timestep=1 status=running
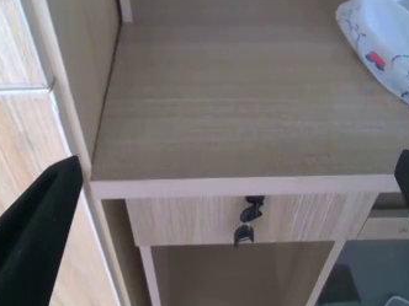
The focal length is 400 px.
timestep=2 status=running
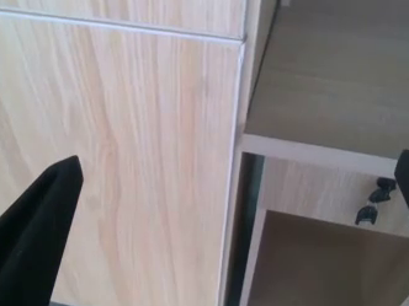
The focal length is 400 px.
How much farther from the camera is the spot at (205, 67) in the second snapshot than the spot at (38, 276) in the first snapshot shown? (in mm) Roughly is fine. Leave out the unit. 333
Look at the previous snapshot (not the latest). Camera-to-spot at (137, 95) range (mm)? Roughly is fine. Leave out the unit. 522
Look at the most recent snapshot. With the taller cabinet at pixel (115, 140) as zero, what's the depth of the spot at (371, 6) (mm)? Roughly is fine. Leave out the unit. 157
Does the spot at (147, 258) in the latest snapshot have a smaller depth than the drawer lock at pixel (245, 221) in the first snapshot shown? no
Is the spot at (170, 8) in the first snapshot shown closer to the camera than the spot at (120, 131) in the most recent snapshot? no
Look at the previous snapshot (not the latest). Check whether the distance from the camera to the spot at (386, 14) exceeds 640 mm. no
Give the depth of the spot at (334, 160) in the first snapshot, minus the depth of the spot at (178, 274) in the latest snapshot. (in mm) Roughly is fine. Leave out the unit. -320
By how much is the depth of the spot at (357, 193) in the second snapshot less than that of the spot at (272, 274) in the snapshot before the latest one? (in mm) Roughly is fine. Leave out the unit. 447
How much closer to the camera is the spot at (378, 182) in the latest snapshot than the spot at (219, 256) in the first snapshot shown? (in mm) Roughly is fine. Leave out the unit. 503
